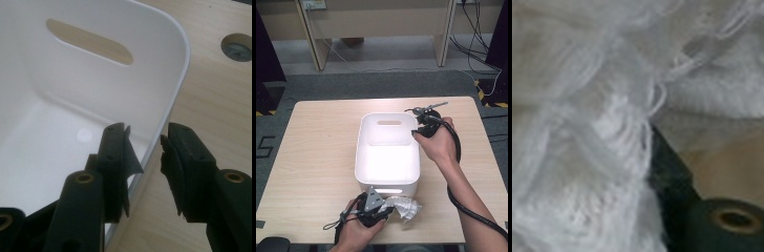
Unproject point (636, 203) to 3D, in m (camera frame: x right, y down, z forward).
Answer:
(-0.001, 0.009, 0.073)

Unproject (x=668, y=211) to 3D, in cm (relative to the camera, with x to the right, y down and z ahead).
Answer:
(0.4, 1.2, 8.5)

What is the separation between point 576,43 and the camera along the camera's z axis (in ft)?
0.25

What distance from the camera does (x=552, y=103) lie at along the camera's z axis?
73 millimetres

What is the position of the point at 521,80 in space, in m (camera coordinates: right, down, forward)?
(-0.015, -0.006, 0.074)

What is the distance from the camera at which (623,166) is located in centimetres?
7.4

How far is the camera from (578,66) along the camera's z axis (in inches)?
2.98

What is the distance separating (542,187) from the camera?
0.07 m

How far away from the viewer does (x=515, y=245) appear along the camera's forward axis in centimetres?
6.6

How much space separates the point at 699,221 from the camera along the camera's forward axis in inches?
3.10

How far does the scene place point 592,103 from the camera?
75 mm

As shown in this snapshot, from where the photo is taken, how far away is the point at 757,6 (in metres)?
0.10
